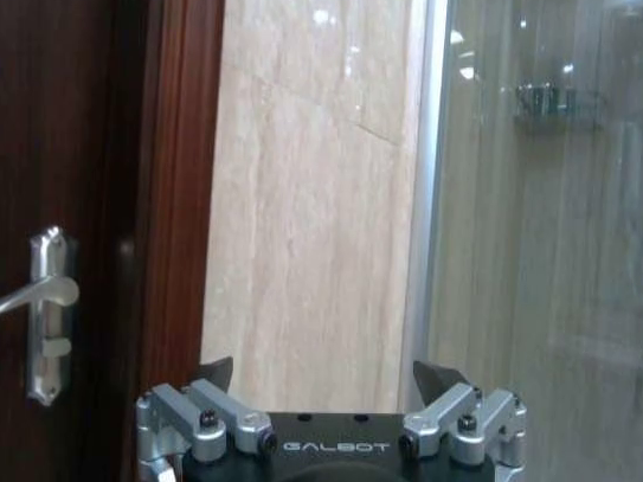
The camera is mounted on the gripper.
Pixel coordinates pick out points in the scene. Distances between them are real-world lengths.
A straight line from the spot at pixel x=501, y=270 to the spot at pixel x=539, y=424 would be 20.3 centimeters long.
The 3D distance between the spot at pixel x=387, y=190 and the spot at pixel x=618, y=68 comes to 38.3 centimeters.
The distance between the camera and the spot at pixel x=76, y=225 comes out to 43.4 centimeters.
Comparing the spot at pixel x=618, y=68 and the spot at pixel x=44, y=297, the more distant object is the spot at pixel x=618, y=68.
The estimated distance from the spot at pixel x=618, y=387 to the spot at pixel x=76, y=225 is 77.4 centimeters.
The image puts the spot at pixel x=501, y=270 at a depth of 72.0 centimeters.
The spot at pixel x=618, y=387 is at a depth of 60.3 centimeters.
